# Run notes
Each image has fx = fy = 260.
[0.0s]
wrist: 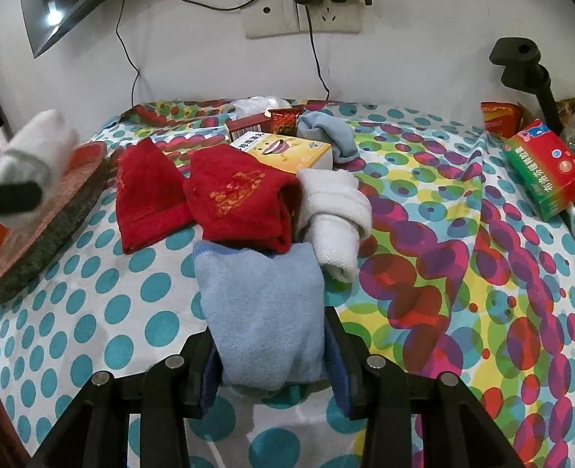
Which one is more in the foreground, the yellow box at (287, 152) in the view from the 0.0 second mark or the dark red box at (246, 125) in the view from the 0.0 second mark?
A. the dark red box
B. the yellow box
B
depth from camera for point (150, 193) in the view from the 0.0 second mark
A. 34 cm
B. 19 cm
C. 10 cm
B
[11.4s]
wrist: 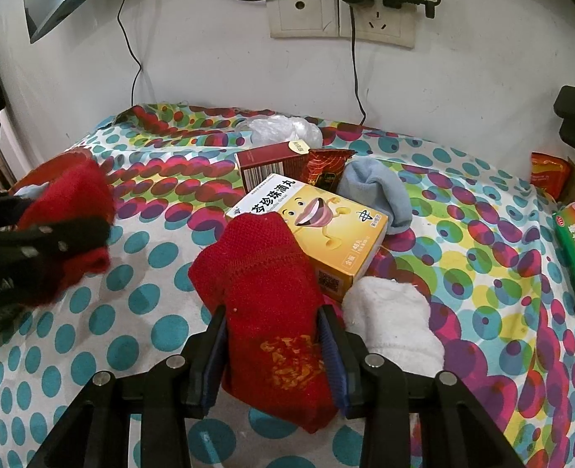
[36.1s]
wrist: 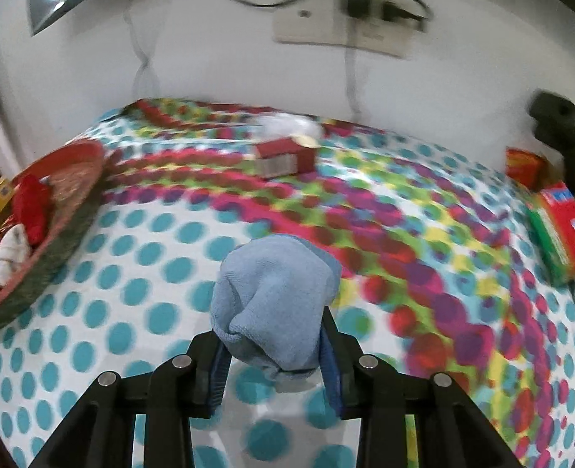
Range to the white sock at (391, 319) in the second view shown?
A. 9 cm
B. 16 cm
A
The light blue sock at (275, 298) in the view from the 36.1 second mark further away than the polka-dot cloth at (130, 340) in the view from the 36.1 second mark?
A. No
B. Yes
A
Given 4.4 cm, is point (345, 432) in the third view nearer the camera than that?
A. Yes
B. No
B
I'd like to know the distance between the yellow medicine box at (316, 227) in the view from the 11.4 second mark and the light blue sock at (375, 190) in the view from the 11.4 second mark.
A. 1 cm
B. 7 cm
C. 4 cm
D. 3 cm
C
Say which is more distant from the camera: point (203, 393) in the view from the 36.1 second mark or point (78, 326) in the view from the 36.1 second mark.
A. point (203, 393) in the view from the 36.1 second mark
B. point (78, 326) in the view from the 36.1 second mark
B
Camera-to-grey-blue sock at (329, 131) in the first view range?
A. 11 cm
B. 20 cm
B
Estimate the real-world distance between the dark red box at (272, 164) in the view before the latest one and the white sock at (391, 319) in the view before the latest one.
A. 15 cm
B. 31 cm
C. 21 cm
A
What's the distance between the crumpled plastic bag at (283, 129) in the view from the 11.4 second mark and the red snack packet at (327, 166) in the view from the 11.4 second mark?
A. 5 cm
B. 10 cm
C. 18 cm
B
